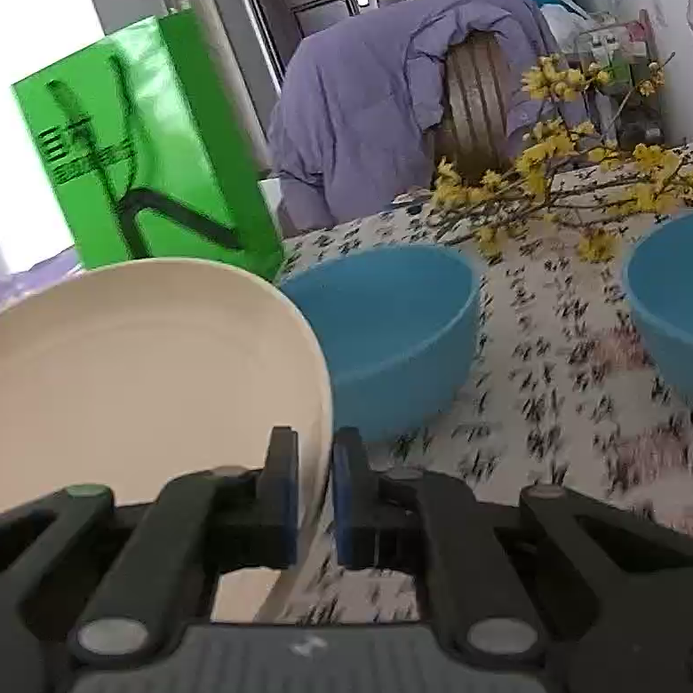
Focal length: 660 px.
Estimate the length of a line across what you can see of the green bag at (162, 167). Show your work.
Actual span ≈ 18.7 cm
Opposite edges: (61, 209), (242, 135)
Span in the image = √((242 - 61)² + (209 - 135)²) = 196 px
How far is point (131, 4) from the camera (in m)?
2.913
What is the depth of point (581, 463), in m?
0.295
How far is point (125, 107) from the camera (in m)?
0.541
